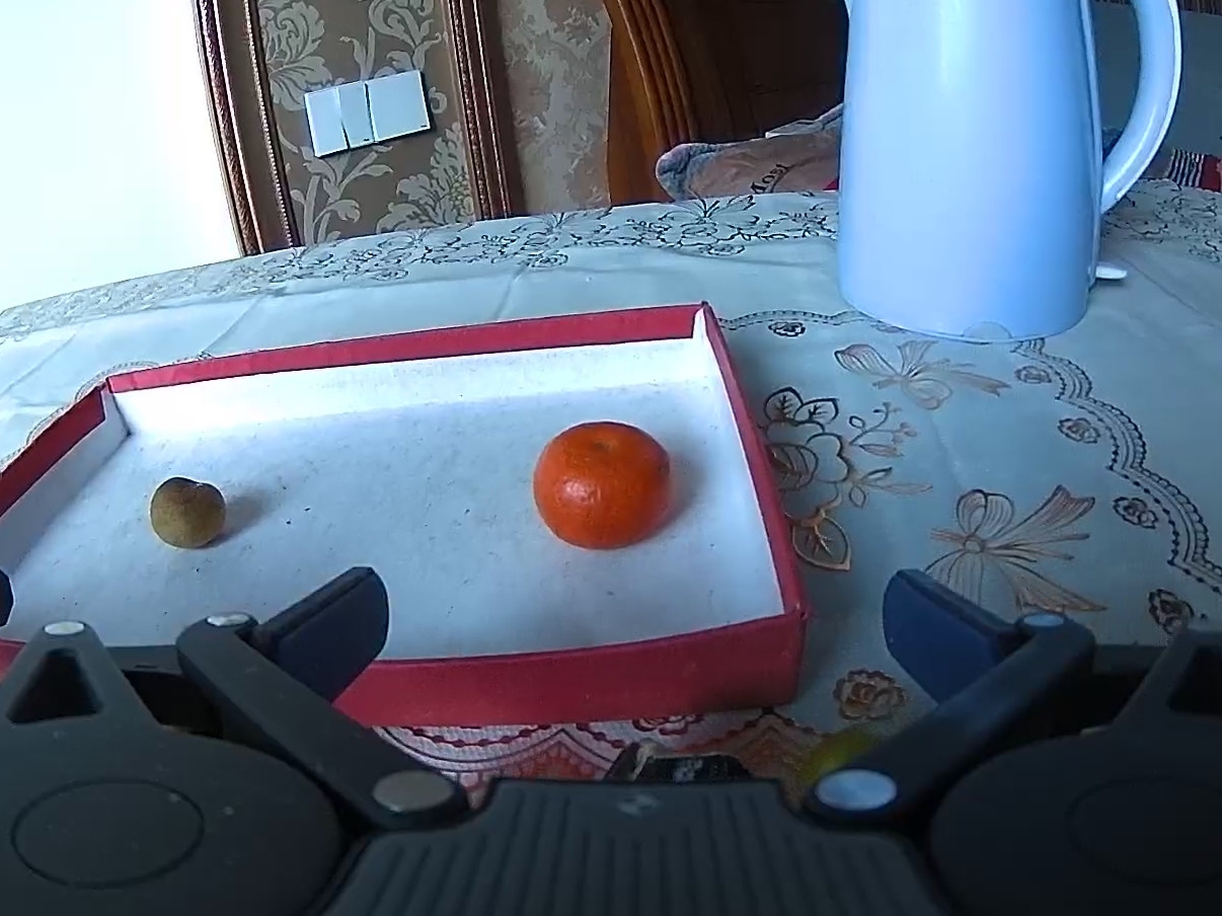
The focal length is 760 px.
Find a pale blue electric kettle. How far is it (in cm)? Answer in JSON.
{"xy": [962, 103], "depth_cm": 31.6}
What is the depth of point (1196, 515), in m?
0.208
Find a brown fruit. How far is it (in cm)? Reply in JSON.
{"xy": [186, 513], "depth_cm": 24.1}
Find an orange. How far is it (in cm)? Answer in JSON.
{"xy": [602, 483], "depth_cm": 22.4}
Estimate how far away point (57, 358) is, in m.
0.476
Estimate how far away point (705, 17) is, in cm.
120.8
